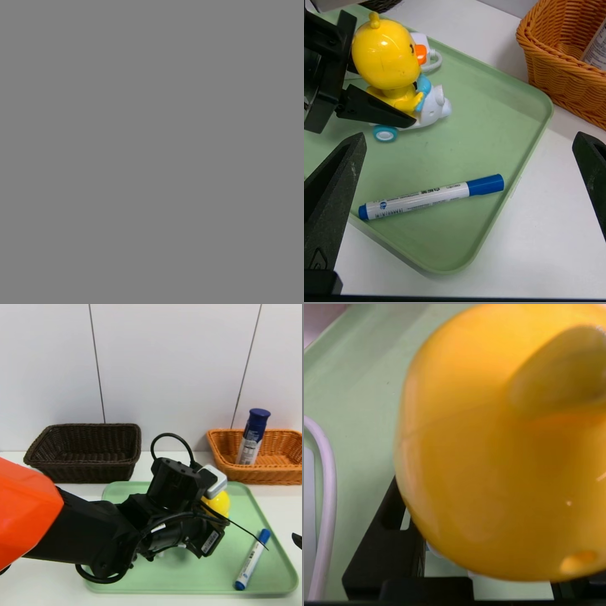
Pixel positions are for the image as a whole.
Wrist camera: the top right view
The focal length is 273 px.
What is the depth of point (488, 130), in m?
0.332
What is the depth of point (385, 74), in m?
0.223
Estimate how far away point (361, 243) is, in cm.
25.1
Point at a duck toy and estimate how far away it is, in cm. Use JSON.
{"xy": [390, 69], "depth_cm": 22.1}
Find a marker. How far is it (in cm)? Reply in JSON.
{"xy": [430, 195], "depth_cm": 26.3}
